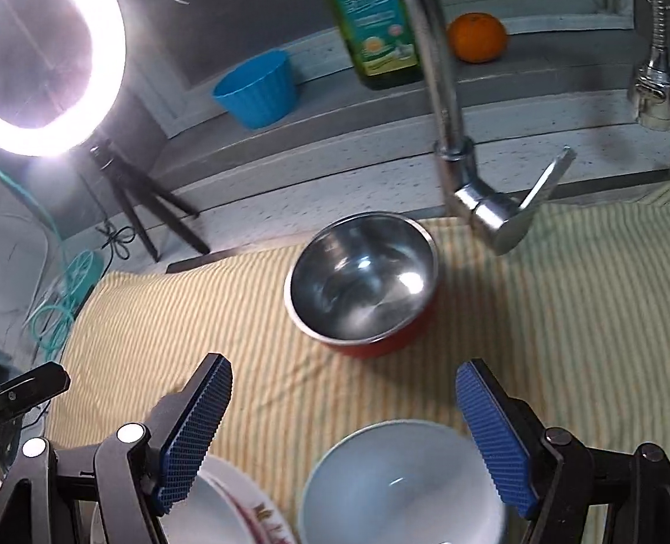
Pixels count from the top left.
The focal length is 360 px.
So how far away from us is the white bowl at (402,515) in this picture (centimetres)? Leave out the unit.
17.9
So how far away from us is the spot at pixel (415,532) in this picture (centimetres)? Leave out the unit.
16.9
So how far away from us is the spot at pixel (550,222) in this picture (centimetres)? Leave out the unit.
26.4
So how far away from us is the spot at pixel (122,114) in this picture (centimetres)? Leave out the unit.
46.3
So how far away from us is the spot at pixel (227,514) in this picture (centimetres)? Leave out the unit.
20.5
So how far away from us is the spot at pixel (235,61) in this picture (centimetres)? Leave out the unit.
46.8
